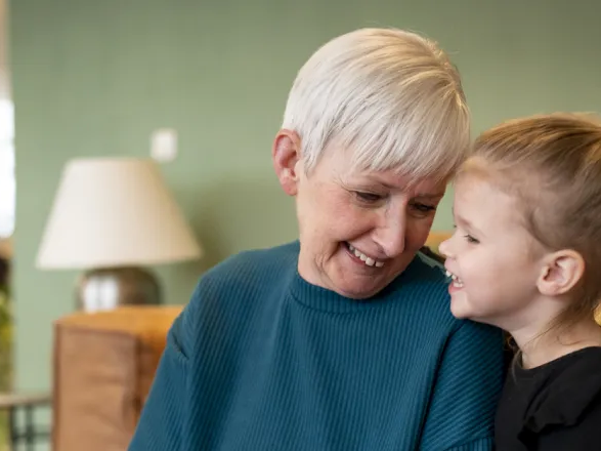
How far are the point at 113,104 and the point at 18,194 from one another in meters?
0.73

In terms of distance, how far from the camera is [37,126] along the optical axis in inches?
188

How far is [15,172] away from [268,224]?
1.48 m

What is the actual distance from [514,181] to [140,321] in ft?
4.83

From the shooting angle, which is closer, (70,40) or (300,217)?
(300,217)

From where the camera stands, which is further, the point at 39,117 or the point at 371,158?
the point at 39,117

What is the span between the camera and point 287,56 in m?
3.89

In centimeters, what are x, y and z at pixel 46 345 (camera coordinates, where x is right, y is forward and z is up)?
(-110, 482, -52)

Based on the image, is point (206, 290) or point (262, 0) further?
point (262, 0)

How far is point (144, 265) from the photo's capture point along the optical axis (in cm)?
434

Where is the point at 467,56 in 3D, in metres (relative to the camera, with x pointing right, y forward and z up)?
(0.51, 3.43, 0.52)

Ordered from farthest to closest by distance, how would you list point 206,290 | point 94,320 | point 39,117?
point 39,117, point 94,320, point 206,290

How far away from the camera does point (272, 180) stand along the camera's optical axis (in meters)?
3.93

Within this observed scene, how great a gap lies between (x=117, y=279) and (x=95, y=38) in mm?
1225

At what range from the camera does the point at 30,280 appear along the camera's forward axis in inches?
192

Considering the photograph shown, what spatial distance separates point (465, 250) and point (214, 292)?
0.32 m

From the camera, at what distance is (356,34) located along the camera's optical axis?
1.24 metres

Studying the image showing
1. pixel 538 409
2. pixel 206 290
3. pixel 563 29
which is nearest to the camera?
pixel 538 409

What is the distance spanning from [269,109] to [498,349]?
2786 mm

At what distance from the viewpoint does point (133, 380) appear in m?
2.45

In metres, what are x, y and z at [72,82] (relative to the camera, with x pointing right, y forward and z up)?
(-0.95, 4.63, 0.59)

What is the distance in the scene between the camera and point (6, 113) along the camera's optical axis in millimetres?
10140

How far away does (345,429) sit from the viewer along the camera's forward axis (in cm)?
121
